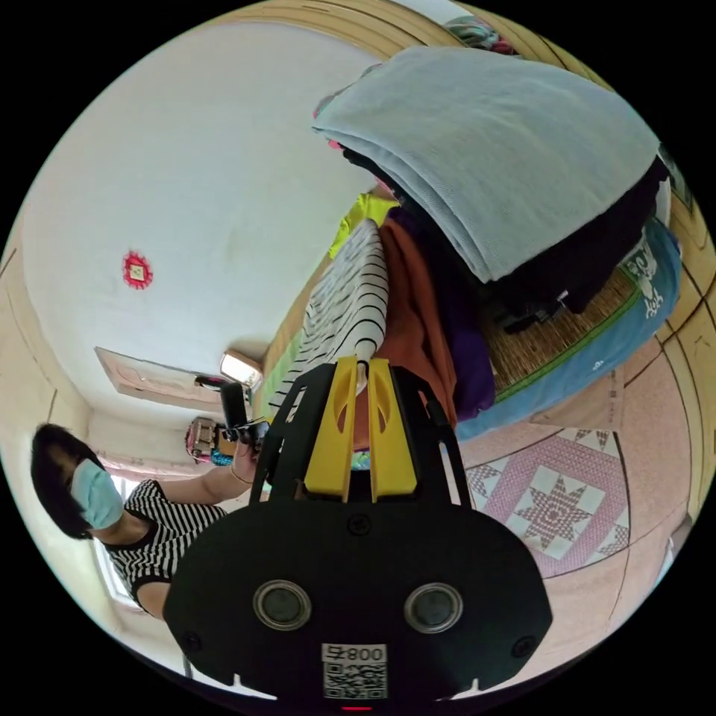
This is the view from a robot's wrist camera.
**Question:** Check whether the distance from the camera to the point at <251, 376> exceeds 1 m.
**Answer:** Yes

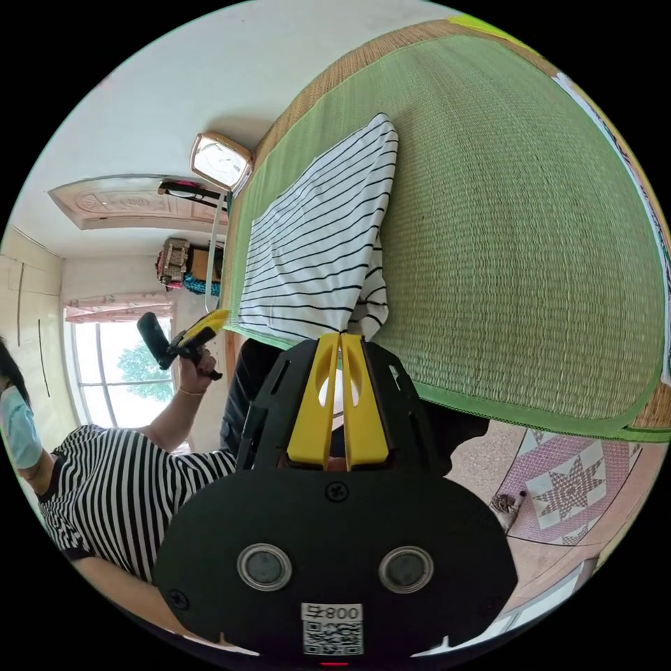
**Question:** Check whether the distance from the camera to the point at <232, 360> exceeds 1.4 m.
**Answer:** Yes

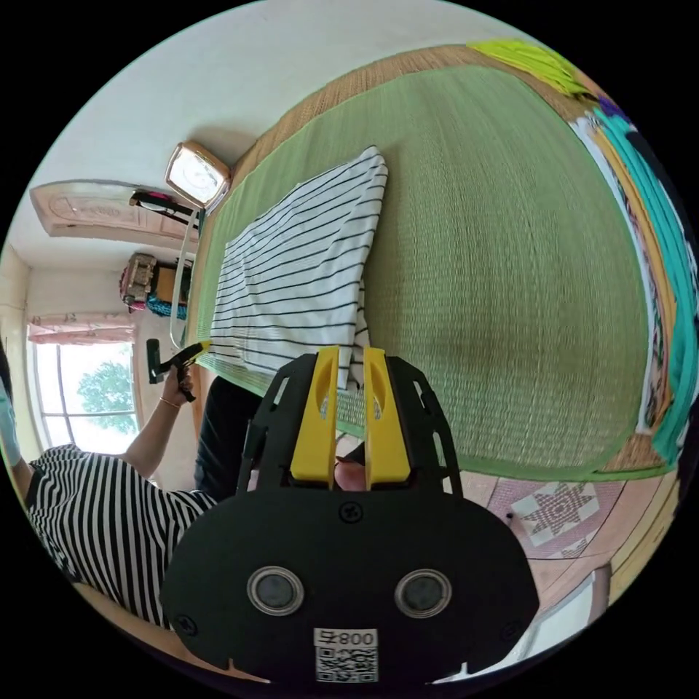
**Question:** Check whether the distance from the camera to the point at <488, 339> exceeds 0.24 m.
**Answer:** No

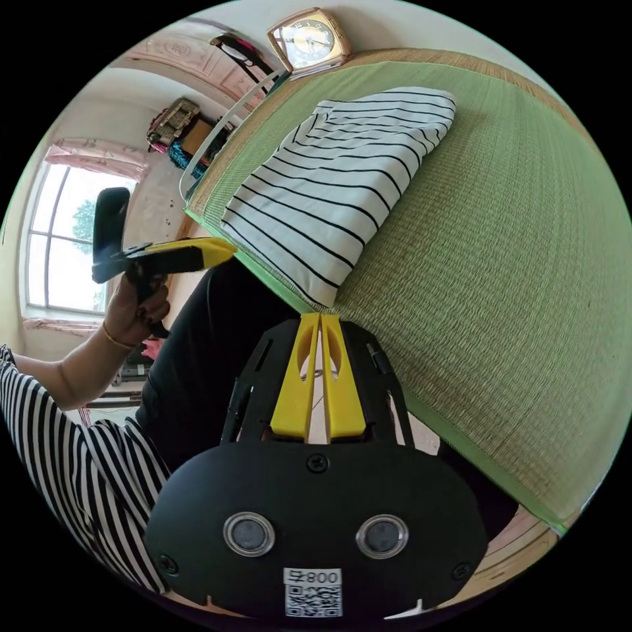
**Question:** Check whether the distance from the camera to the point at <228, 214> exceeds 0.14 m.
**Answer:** Yes

